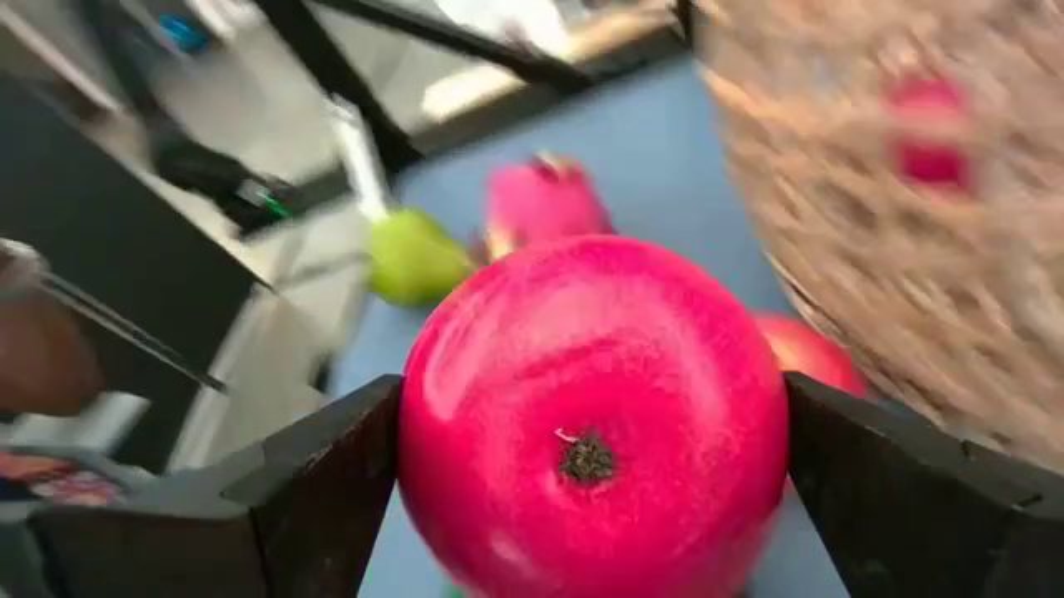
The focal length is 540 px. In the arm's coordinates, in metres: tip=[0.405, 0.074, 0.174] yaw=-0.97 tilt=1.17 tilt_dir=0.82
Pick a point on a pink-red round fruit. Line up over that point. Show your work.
Pink-red round fruit: pixel (592, 414)
Going straight down, the gripper lands at: (586, 392)
Error right in the image ≈ 0.008 m
Error up in the image ≈ -0.017 m
Image right, in the arm's axes = (cos(yaw), sin(yaw)) = (cos(-0.97), sin(-0.97)) = (0.565, -0.825)
Image up, in the arm's axes = (-sin(yaw), cos(yaw)) = (0.825, 0.565)
Move = error right · image right + error up · image up = 0.008 · (0.565, -0.825) + (-0.017) · (0.825, 0.565) = (-0.010, -0.016) m
Goal = tip + move = (0.405, 0.074) + (-0.010, -0.016) = (0.395, 0.058) m
Length of the move = √((-0.010)² + (-0.016)²) = 0.019 m
Lined up already (within 0.02 m)? 0.019 < 0.02, so yes
